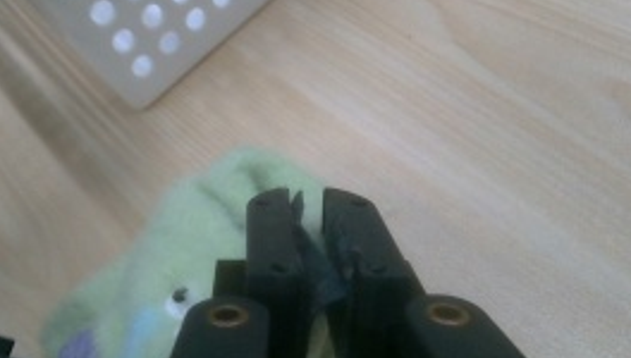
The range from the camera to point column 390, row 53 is 0.213 m.
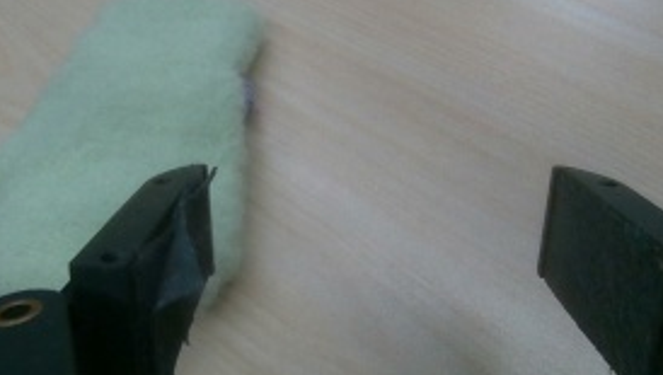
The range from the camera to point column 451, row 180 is 0.155 m.
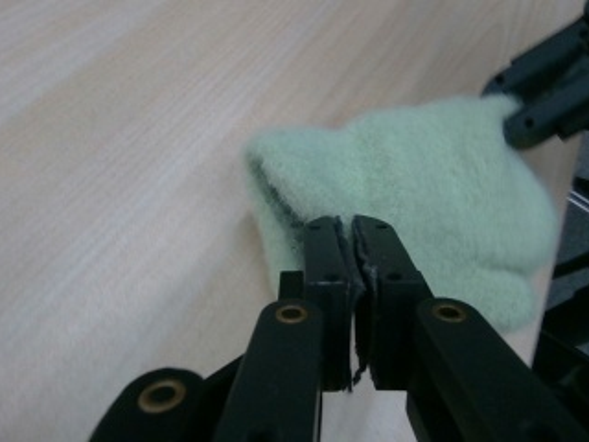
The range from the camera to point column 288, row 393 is 0.050 m.
